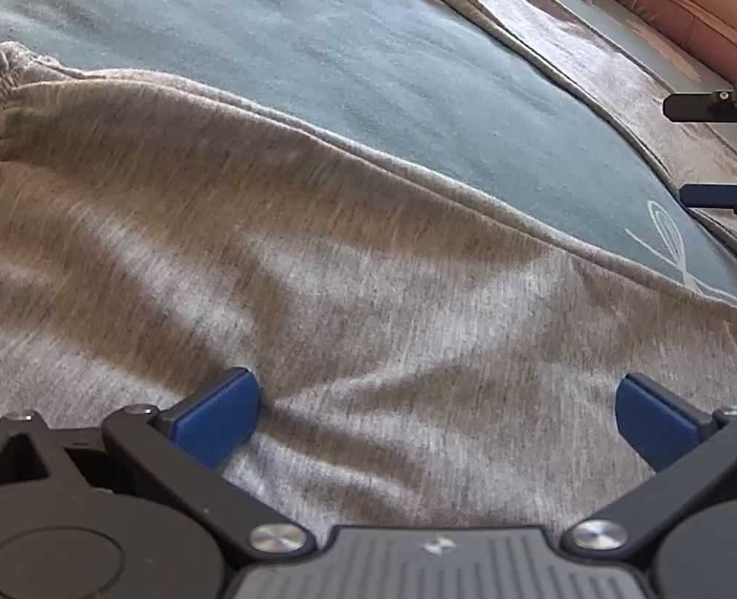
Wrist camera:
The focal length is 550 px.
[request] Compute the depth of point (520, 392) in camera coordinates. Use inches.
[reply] 7.0 in
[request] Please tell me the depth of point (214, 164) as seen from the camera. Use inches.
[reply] 7.2 in
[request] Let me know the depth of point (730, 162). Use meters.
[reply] 0.454 m
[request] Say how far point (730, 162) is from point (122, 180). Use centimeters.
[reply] 54.0 cm
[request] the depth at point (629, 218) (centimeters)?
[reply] 27.9 cm
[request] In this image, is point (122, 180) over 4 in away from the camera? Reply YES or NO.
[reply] YES
